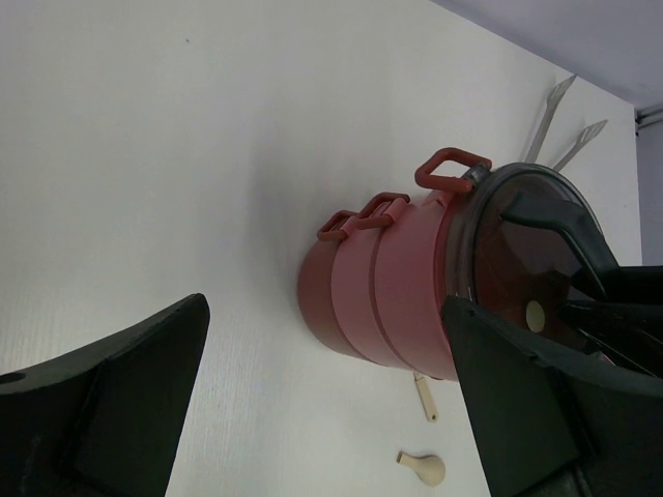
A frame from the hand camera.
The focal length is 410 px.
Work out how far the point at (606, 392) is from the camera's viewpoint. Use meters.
0.063 m.
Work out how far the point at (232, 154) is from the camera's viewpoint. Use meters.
0.418 m.
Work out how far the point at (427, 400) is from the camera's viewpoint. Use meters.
0.492 m.
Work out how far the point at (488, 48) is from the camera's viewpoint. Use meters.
0.618 m.
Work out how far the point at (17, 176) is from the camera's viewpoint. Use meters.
0.332 m.
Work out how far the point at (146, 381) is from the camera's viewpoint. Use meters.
0.099 m.
